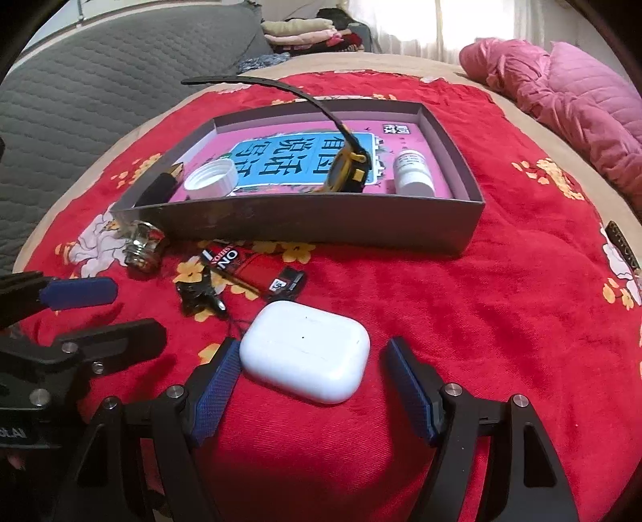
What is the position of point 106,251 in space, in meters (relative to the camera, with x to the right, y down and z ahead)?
(-0.200, -0.023, 0.171)

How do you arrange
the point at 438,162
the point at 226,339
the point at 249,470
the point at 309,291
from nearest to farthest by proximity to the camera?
1. the point at 249,470
2. the point at 226,339
3. the point at 309,291
4. the point at 438,162

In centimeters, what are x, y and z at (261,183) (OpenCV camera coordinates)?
(-4.7, -7.8, 19.7)

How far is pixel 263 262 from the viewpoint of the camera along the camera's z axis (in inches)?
5.86

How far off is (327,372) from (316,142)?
0.750 ft

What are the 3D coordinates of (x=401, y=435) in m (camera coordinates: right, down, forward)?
(0.036, 0.068, 0.085)

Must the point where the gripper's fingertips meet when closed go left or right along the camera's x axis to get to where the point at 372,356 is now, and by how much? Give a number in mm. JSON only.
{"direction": "right", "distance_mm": 26}

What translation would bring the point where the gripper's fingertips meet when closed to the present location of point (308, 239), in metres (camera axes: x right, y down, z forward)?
(-0.007, -0.060, 0.029)

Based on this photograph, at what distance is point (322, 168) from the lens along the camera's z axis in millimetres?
200

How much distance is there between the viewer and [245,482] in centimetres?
7.6

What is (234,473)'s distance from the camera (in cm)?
7.9

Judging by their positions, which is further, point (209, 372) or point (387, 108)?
point (387, 108)

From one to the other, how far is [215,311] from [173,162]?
22.8 cm

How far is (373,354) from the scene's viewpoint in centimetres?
11.2

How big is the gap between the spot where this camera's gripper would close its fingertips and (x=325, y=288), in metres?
0.031

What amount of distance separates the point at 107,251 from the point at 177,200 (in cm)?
8.8

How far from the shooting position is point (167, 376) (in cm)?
11.1

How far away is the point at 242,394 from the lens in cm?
10.4

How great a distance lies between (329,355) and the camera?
100mm

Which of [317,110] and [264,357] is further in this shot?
[317,110]

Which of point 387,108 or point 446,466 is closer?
point 446,466

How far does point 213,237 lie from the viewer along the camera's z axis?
0.174m

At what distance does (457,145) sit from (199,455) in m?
0.358

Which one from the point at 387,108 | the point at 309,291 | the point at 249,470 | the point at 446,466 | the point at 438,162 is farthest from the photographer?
the point at 387,108

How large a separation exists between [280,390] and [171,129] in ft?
1.842

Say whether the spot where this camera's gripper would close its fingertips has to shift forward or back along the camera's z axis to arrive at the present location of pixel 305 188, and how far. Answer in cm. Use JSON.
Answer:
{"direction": "forward", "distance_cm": 5.6}
